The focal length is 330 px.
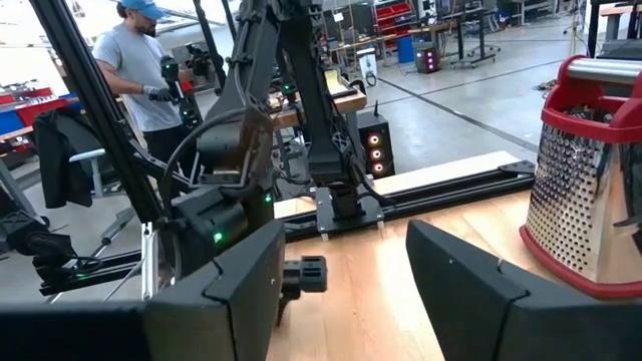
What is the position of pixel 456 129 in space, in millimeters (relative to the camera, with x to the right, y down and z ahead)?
(1341, -473, 3168)

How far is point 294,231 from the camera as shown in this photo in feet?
2.057

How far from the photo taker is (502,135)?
2811 millimetres

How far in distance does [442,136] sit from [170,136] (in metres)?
2.365

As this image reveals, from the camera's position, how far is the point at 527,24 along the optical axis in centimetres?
564.2

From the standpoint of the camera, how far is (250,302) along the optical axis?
2.79 inches

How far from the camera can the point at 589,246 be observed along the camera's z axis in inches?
14.19

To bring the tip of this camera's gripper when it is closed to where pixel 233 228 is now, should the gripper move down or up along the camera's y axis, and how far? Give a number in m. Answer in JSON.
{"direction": "down", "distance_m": 0.028}

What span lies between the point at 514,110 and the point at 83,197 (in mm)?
3989

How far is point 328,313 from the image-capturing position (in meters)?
0.448

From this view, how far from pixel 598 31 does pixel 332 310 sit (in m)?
4.154

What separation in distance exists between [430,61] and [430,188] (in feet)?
17.917

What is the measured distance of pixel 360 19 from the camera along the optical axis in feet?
16.570

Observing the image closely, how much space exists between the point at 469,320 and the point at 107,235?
3.379 m

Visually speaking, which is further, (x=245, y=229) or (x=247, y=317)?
(x=245, y=229)

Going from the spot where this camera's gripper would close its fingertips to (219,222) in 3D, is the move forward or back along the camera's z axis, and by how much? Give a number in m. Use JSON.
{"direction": "forward", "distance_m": 0.188}

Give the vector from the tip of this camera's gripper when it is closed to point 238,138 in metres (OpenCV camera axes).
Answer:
(-0.093, -0.058, 0.220)

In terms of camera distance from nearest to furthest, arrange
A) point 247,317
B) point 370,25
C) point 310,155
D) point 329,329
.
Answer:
point 247,317 < point 329,329 < point 310,155 < point 370,25

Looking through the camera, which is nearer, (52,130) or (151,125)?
(151,125)

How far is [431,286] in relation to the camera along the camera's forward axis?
0.088 metres

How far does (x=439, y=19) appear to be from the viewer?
5.197m

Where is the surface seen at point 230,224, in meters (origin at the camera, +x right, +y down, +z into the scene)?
(-0.083, 0.043, 0.303)

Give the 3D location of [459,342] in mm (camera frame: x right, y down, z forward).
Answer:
(33, 38, 75)

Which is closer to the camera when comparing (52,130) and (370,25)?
(52,130)

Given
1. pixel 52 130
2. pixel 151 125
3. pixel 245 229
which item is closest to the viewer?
pixel 245 229

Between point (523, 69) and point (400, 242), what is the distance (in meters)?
5.130

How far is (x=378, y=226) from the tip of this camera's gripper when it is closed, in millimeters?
512
